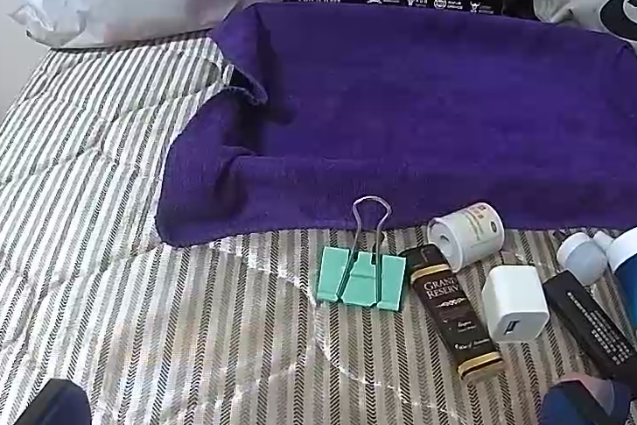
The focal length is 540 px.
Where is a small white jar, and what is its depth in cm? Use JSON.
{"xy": [467, 235], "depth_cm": 26.5}
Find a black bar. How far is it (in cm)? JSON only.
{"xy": [597, 330], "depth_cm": 24.1}
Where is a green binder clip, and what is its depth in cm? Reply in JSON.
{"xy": [360, 277], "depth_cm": 26.2}
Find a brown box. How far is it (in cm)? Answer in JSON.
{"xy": [456, 314], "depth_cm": 25.0}
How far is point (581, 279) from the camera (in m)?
0.27
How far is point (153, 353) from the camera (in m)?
0.24
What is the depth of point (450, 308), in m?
0.25
